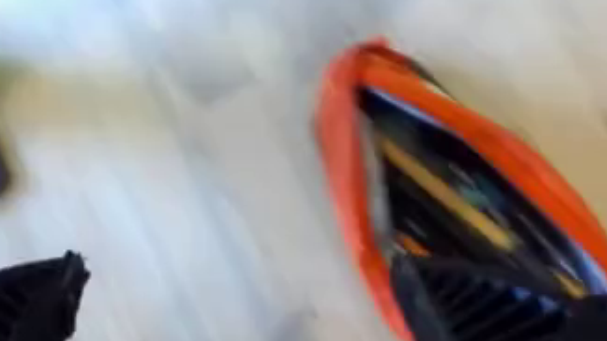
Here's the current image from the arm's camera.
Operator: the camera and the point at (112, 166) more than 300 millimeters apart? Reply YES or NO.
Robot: YES
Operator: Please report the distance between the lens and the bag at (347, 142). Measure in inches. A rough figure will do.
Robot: 15 inches
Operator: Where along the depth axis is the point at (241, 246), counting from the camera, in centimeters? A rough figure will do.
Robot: 46 centimeters
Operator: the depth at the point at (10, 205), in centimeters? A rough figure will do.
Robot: 50 centimeters
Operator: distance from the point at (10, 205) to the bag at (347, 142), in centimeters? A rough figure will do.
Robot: 27 centimeters
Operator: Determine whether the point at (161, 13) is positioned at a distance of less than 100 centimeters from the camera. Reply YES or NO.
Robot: YES
